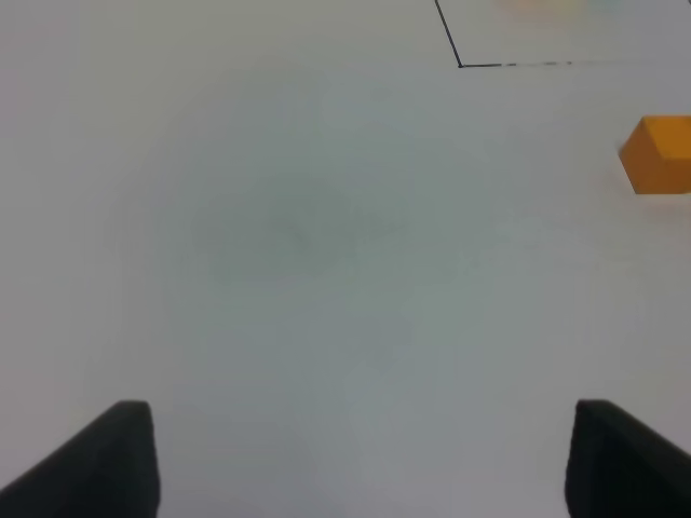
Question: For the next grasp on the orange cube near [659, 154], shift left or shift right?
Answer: I'd say right.

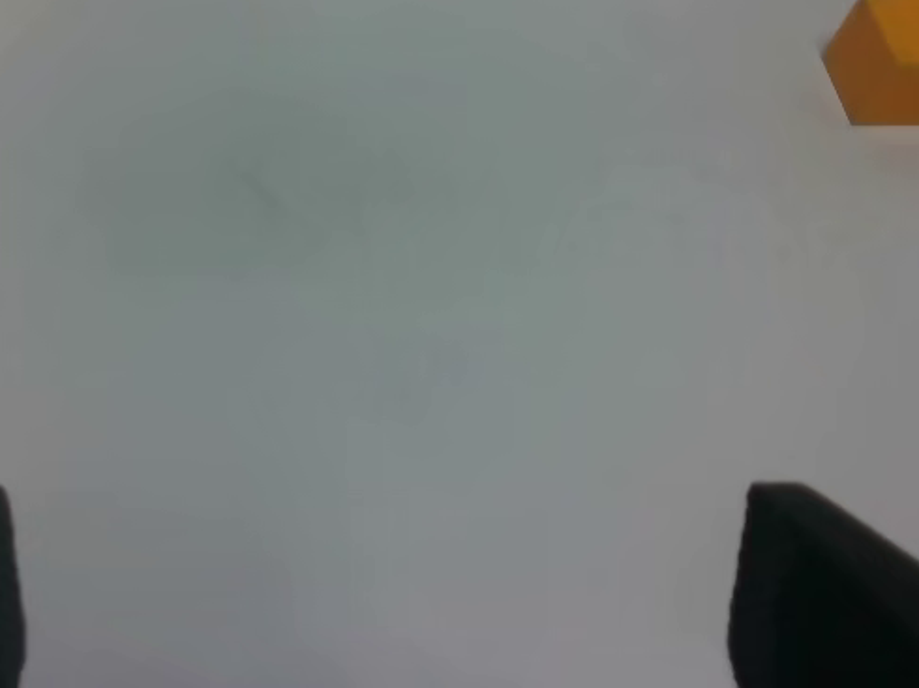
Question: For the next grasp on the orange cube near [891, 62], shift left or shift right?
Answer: I'd say right.

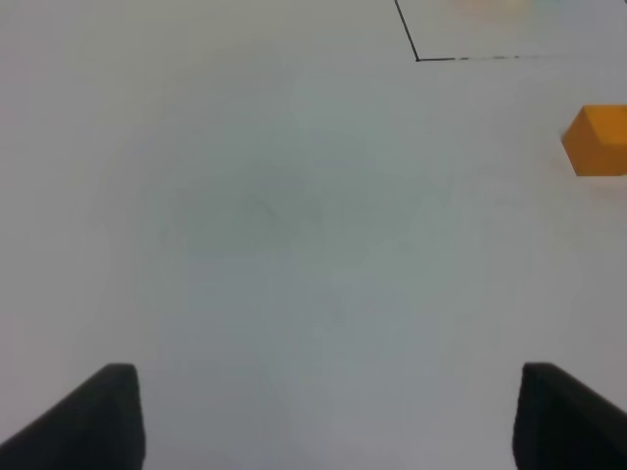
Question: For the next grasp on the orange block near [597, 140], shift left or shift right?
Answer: I'd say right.

